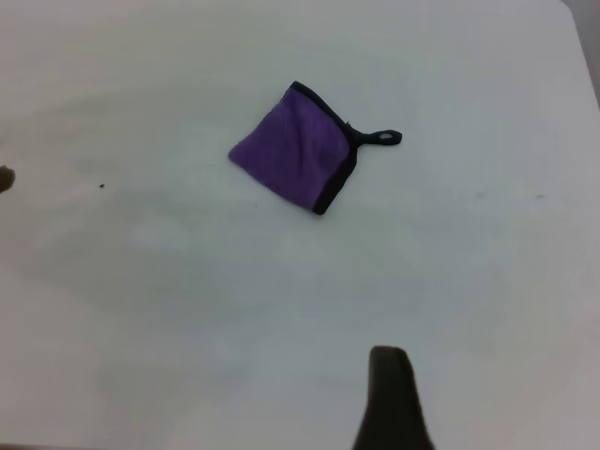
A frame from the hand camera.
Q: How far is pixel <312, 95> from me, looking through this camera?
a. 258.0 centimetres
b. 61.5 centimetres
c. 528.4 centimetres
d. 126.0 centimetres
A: b
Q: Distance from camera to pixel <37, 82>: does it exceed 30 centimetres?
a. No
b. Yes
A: b
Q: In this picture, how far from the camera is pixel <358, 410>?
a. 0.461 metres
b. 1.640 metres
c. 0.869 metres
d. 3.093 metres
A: a
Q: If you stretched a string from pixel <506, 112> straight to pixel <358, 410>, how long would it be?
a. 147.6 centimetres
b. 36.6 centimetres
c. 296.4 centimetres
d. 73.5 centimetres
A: b
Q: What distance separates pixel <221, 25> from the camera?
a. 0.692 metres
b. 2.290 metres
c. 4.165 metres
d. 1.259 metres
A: a
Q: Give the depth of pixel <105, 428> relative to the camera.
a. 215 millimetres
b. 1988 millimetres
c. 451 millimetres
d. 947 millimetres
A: c
